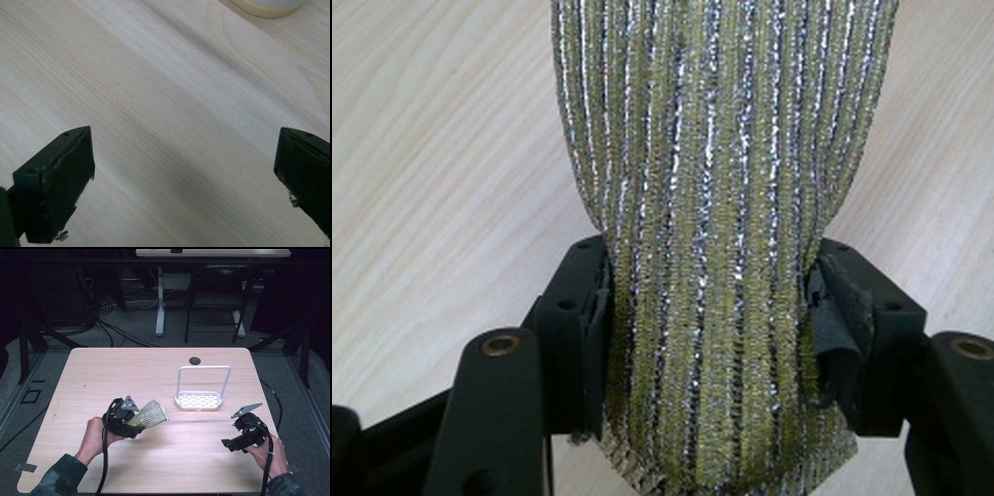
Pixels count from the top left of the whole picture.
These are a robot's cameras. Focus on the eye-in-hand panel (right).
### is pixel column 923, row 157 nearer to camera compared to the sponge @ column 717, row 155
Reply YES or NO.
NO

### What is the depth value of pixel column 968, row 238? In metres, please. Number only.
0.179

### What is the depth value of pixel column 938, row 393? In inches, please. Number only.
2.4

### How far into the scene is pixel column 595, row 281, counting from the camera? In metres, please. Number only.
0.084

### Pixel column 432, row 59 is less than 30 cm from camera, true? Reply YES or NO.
YES

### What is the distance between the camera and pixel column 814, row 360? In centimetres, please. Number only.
7.9

